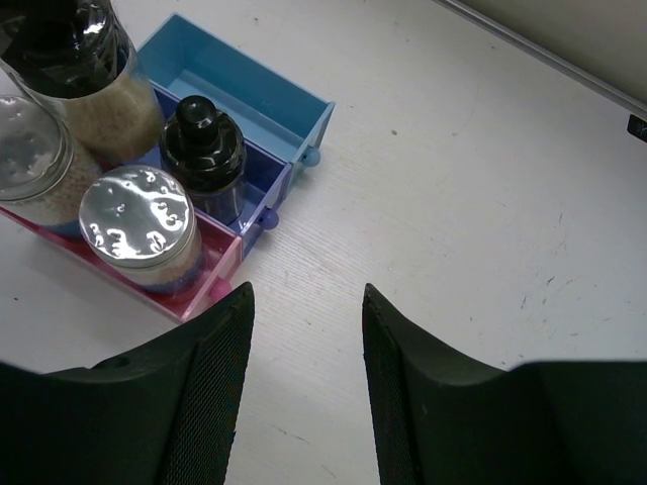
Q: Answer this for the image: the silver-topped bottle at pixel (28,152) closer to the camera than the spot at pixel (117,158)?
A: Yes.
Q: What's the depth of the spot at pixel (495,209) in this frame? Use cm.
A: 44.0 cm.
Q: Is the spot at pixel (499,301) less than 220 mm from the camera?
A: No.
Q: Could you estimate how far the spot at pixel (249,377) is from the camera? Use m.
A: 0.343 m.
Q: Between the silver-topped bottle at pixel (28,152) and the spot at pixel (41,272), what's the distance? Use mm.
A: 166 mm.
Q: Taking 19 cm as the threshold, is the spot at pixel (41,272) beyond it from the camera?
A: Yes.
